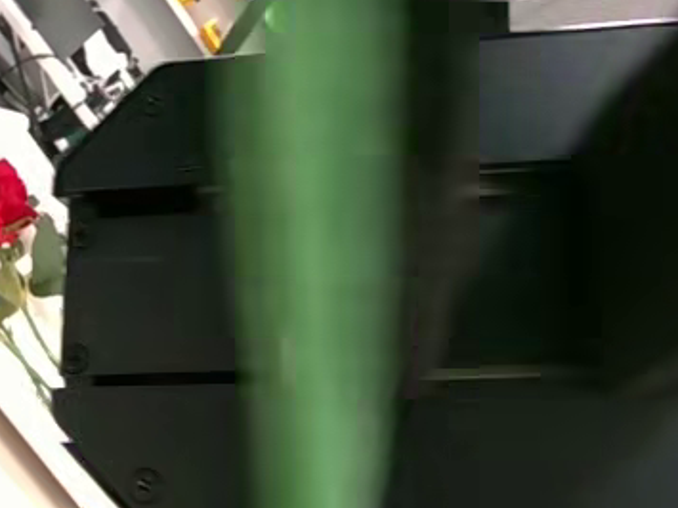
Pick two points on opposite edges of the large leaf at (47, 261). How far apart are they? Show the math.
Actual span ≈ 8.2 cm
Endpoints: (47, 216), (47, 295)
Span in pixels = 295 - 216 = 79 px
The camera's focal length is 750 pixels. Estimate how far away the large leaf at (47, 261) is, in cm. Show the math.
Distance from the camera = focal length · actual span / span in pixels = 750 · 8.2 / 79 = 77.8 cm
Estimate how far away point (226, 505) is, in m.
0.093
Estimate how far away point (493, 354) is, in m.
0.091
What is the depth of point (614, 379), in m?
0.085
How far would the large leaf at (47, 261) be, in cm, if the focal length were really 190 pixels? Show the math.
Distance from the camera = focal length · actual span / span in pixels = 190 · 8.2 / 79 = 19.7 cm
